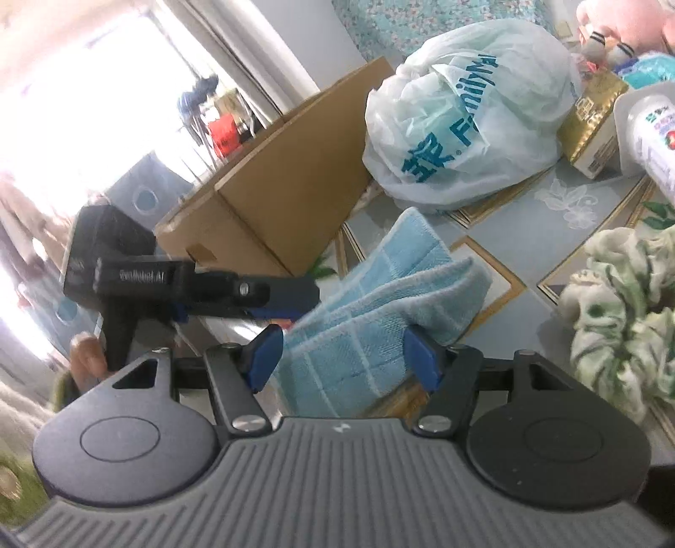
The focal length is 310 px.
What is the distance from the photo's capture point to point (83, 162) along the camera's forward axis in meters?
1.747

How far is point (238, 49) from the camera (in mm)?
1350

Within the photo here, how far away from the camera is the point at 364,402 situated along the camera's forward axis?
0.118 meters

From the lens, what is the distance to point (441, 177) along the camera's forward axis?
21.2 centimetres

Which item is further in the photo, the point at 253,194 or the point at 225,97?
the point at 225,97

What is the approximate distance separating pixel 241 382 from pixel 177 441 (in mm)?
25

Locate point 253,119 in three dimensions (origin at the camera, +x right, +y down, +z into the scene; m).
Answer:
(-0.562, -0.875, 1.788)

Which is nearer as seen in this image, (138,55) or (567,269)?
(567,269)

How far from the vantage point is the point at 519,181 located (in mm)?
184

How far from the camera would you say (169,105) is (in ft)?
7.138

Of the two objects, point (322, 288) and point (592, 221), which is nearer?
point (592, 221)

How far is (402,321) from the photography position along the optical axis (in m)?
0.113

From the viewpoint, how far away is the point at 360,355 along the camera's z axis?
11.6 centimetres

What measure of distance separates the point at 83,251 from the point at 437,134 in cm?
26.1

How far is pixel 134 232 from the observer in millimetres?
201

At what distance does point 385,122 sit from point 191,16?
5.985ft

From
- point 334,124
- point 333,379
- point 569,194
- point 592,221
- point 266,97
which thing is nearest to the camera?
point 333,379

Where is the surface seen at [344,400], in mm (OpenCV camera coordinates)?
(1, 57, 118)

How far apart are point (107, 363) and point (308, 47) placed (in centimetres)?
172.9

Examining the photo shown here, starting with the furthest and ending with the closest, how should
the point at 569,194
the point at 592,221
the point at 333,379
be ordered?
the point at 569,194 → the point at 592,221 → the point at 333,379

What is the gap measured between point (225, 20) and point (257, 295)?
71.86 inches

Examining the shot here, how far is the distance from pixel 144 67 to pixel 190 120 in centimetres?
82.7

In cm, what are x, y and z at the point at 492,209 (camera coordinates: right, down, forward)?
(10.4, -3.4, 20.0)
